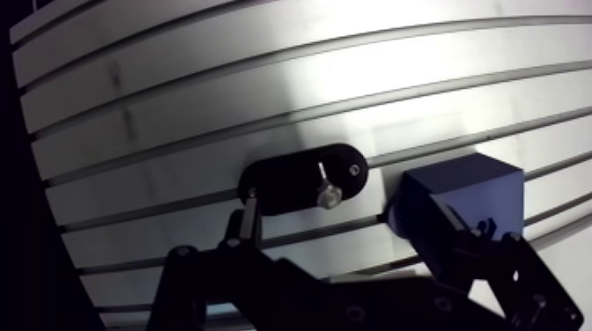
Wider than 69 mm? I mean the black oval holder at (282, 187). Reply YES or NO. NO
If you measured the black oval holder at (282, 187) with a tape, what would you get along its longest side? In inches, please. close to 4.1 in
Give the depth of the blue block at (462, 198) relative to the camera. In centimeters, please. Maybe 20.2 cm.
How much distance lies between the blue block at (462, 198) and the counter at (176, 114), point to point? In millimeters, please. Around 224 mm.
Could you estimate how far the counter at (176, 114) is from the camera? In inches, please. Depth: 10.4 in.
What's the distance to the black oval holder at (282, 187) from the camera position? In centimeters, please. The black oval holder at (282, 187) sits about 26.1 cm away.
